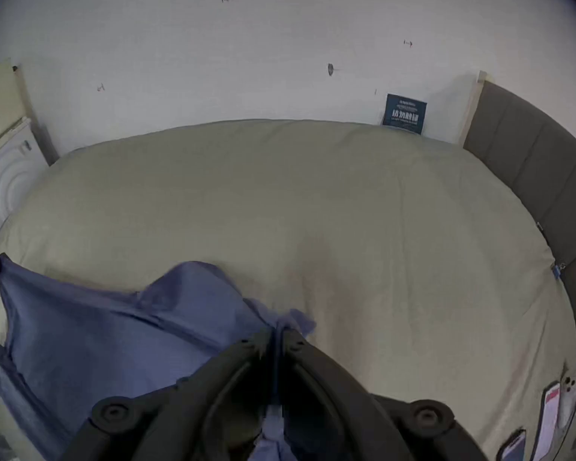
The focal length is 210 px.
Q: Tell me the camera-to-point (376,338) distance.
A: 8.2 in.
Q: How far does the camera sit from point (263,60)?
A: 22.5 in.
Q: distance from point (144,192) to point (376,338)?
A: 19.5 in.
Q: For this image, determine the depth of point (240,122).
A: 26.1 in.
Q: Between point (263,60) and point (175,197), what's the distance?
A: 22.3 in.
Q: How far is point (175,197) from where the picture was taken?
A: 14.7 in.
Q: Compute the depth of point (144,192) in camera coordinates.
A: 15.4 in.
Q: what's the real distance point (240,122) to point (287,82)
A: 8.6 in.
